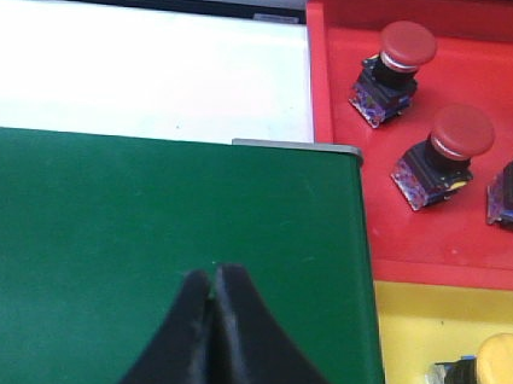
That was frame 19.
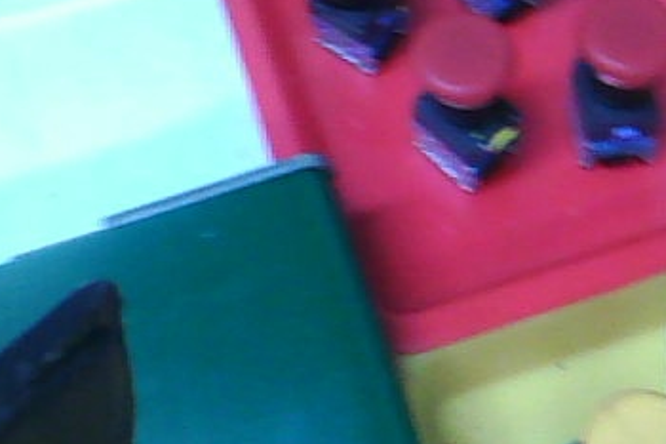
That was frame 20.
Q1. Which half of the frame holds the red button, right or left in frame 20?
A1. Right.

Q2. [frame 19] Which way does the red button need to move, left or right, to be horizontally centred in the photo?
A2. Left.

